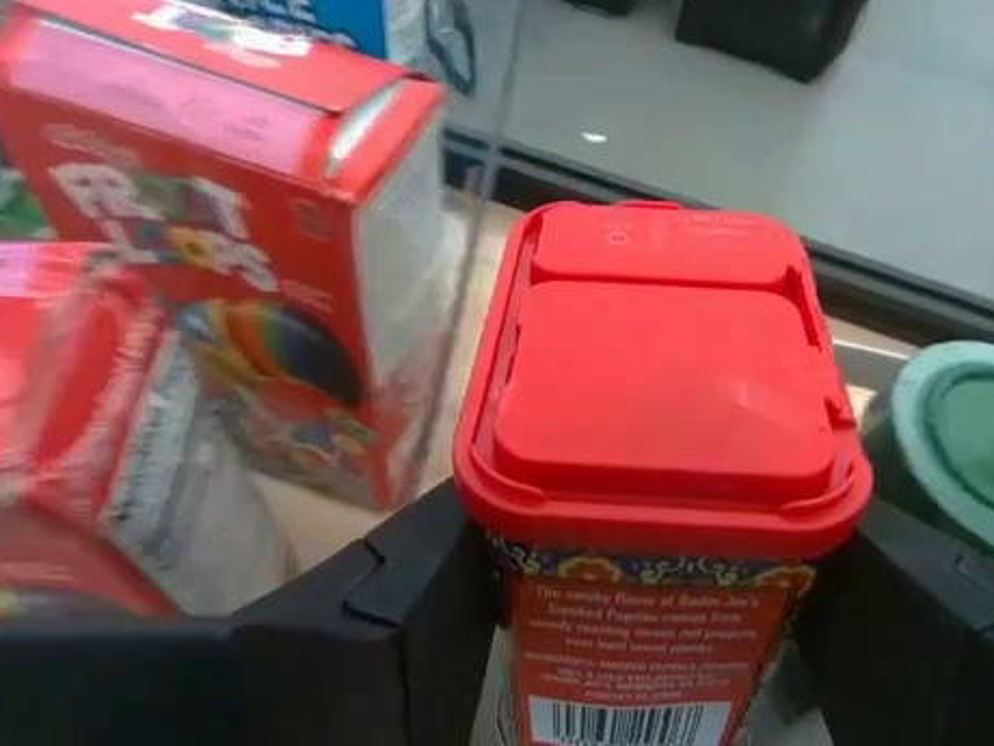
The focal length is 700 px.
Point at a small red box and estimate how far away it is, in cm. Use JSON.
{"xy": [219, 143], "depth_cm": 12.3}
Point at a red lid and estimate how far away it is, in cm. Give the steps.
Pixel: (657, 442)
Edge pixels: (474, 373), (844, 387)
Apparent size = sqrt((844 - 474)**2 + (387 - 373)**2) = 370 px
Actual size ~ 4.5 cm
Distance from the camera = focal length * actual size / apparent size = 700 * 4.5 / 370 = 8.5 cm
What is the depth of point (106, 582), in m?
0.108
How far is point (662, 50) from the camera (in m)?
2.196
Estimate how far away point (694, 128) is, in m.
1.961
